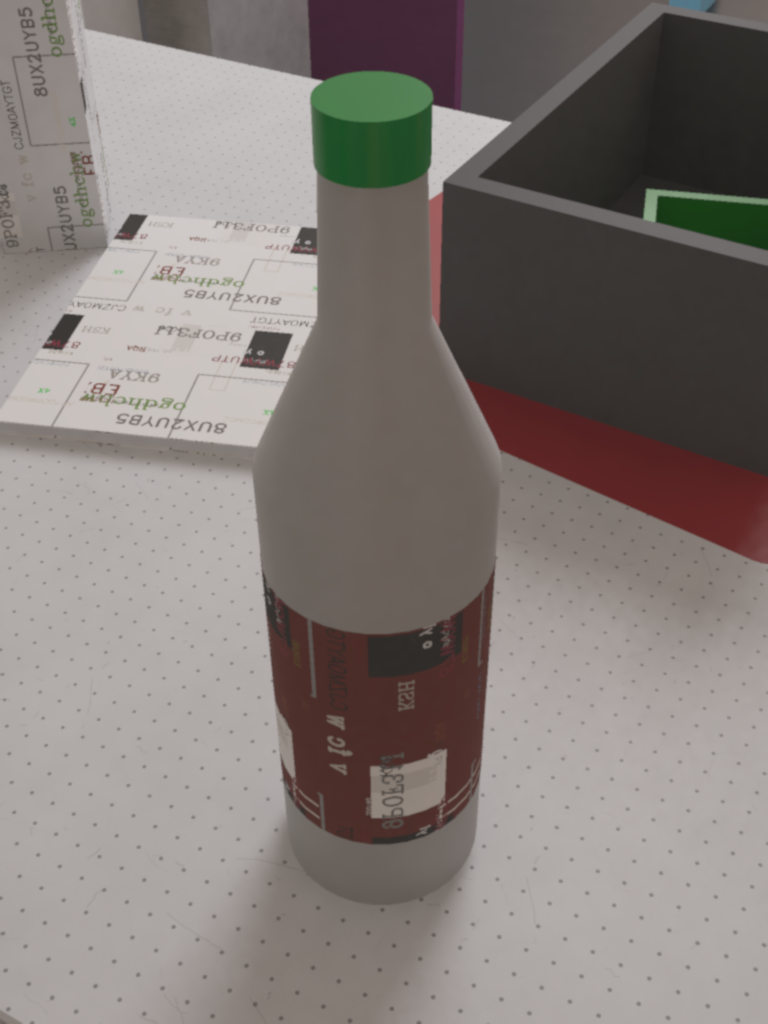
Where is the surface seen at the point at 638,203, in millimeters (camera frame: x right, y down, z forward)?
(179, -217, 886)

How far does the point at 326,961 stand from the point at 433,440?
0.218 metres

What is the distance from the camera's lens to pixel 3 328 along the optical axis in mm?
779

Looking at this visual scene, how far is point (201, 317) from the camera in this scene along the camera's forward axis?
76.9 cm

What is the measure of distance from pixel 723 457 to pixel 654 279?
4.22 inches

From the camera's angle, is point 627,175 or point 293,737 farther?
point 627,175

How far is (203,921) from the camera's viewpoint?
0.474 meters

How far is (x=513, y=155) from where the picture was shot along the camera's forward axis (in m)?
0.698

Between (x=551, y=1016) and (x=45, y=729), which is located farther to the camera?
(x=45, y=729)

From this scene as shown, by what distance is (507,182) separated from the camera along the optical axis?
0.704 m

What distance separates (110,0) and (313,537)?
74.44 inches

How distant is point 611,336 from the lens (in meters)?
0.665

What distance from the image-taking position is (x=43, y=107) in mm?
783

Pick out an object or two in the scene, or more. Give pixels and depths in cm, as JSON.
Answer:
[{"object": "bottle", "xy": [377, 526], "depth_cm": 35.3}]

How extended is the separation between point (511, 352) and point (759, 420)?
141mm

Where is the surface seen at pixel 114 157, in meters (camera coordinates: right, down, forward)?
(-0.204, -0.268, 0.954)

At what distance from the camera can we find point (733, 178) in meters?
0.885

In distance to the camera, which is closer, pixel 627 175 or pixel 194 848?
pixel 194 848
